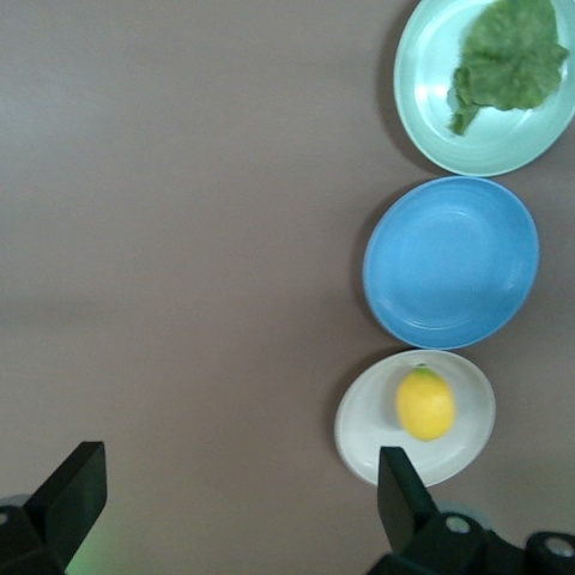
| three-part gripper move to the blue plate at (453, 252) | 22cm to the right, 8cm up, 37cm forward |
| the lemon at (424, 394) lateral side relative to the gripper | right |
| the lemon at (424, 394) along-axis distance ahead of gripper | 36cm |
